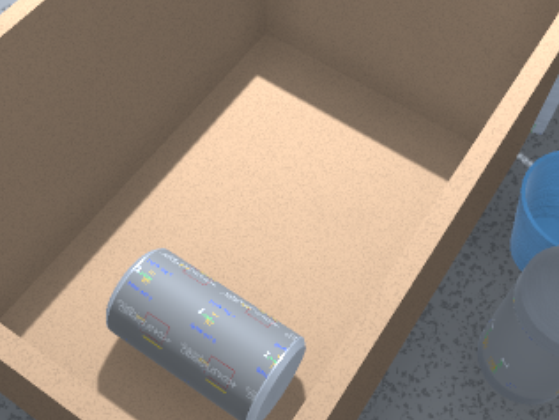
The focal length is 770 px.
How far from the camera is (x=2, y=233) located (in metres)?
0.508

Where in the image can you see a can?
[206, 335]

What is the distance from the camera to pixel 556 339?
44.1 centimetres

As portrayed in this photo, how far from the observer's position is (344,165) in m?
0.629

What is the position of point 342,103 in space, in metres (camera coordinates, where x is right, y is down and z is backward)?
(0.054, -0.092, -0.659)

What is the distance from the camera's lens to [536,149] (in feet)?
2.108

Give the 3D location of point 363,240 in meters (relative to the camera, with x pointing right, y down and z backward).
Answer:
(0.065, 0.023, -0.596)

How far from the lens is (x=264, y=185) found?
0.619m

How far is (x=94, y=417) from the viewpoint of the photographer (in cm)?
31.4

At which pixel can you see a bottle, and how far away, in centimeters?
(558, 319), 43.7 centimeters

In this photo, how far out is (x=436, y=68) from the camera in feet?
1.962

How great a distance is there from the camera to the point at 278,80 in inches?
26.40
